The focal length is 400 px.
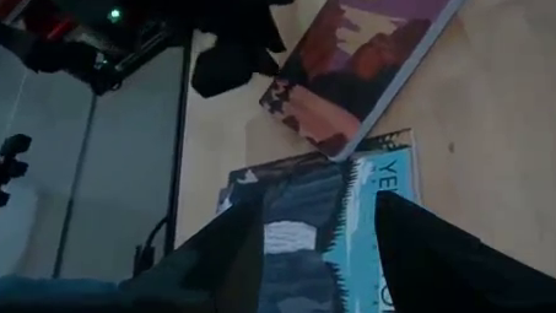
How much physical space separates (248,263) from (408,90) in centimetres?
31.4

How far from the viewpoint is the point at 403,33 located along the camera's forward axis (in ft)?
1.22

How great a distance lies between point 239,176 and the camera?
461mm

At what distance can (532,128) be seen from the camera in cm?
28.1

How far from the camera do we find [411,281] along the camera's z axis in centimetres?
8.2

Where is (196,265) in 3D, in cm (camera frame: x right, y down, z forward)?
(-1.3, 1.7, 6.5)

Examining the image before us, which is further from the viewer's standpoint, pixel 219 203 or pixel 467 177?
pixel 219 203

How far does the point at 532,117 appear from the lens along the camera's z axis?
0.28m

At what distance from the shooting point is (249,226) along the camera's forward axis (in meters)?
0.08

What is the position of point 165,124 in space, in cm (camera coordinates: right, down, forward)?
(-17.3, -4.9, 61.2)

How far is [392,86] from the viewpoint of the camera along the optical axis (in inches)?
14.25

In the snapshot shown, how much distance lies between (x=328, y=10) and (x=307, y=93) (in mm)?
109

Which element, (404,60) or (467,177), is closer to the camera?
(467,177)

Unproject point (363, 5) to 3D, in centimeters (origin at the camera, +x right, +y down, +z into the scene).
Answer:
(9.3, -16.4, 42.2)

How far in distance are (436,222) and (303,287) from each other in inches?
11.39

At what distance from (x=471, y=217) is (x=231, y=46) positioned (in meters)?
0.25

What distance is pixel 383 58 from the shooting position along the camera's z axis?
379mm

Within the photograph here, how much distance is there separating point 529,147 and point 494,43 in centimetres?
9.5

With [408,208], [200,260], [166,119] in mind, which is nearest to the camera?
[200,260]

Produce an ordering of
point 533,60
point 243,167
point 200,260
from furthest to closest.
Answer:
point 243,167 → point 533,60 → point 200,260

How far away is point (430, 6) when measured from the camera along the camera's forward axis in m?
0.36

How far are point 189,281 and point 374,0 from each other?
41.6 cm

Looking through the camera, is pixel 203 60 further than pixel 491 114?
Yes
